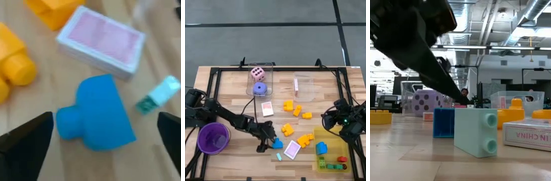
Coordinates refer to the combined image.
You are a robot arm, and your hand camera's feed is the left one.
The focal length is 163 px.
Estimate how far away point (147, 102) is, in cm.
16.1
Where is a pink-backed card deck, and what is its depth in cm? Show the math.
Position in the image: (100, 40)
Edge pixels: (65, 25), (139, 59)
Size in pixels = √((139 − 65)² + (59 − 25)²) = 81 px
Real size ≈ 9.2 cm
Distance = focal length × real size ÷ size in pixels = 163 × 9.2 ÷ 81 = 18.5 cm
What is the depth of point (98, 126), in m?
0.13
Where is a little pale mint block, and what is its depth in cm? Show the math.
Position in the image: (158, 94)
Edge pixels: (141, 112), (177, 79)
Size in pixels = √((177 − 141)² + (112 − 79)²) = 49 px
Real size ≈ 4.9 cm
Distance = focal length × real size ÷ size in pixels = 163 × 4.9 ÷ 49 = 16.3 cm
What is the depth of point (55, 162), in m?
0.14
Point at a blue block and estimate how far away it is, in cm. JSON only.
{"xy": [96, 114], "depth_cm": 13.3}
